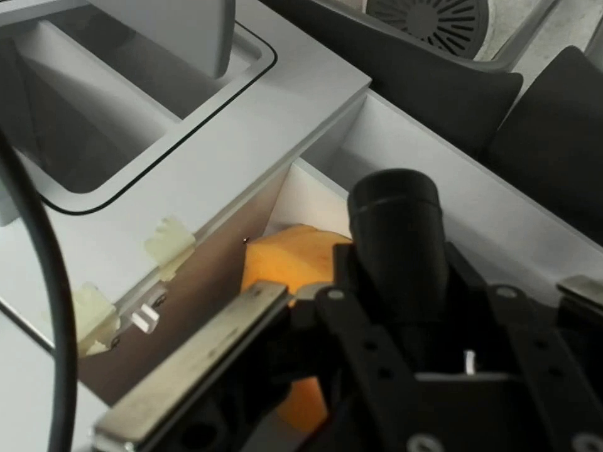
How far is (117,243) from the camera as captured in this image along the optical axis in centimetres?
23.0

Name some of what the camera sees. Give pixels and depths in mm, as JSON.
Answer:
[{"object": "black bottle", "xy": [397, 220], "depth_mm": 144}]

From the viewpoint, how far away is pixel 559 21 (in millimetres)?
718

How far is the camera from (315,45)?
1.248ft

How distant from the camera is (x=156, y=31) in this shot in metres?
0.270

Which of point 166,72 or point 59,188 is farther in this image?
point 166,72

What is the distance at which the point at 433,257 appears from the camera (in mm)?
139

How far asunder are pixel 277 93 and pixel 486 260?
227 millimetres

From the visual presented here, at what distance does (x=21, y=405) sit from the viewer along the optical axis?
179mm

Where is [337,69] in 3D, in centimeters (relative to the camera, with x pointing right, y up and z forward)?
(2.9, 12.7, 37.3)

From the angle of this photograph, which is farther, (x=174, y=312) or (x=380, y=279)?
(x=174, y=312)

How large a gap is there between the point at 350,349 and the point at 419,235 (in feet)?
0.187

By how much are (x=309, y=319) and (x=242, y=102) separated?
0.755ft

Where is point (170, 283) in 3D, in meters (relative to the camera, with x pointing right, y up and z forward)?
(-0.073, -0.032, 0.259)

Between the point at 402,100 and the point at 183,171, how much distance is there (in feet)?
0.782

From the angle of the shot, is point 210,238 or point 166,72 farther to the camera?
point 166,72

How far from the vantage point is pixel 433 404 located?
0.257 feet

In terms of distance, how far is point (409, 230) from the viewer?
142 millimetres
